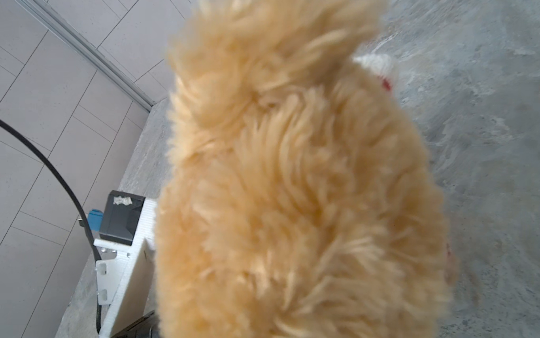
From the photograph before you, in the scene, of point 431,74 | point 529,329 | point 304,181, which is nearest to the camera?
point 304,181

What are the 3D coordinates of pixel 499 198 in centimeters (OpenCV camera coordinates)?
(17.5, 2.4, 24.0)

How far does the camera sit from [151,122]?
758 millimetres

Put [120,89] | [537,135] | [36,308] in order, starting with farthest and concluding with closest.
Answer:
[120,89] > [36,308] > [537,135]

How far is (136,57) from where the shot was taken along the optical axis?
2.416ft

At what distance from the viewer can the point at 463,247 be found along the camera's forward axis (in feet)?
0.758

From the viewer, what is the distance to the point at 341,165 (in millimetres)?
59

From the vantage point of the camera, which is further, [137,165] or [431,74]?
[137,165]

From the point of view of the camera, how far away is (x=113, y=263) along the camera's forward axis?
0.153m

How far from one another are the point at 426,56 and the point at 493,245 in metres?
0.213

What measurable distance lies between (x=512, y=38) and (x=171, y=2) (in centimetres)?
57.7

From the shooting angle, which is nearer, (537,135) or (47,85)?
(537,135)

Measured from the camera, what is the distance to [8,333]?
47.3 cm

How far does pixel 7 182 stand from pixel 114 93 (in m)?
0.371

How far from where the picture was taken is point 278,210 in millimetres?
56

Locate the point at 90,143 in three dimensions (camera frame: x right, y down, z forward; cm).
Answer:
(-51.1, -6.8, 70.2)

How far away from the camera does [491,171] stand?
0.254 metres

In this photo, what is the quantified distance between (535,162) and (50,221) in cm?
83.8

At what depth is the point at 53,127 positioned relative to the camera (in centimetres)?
63.7

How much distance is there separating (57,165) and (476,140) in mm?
811

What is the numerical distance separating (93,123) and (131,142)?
11.3cm

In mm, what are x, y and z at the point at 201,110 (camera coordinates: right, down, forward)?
(-15, -12, 59)

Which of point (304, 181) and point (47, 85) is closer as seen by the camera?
point (304, 181)
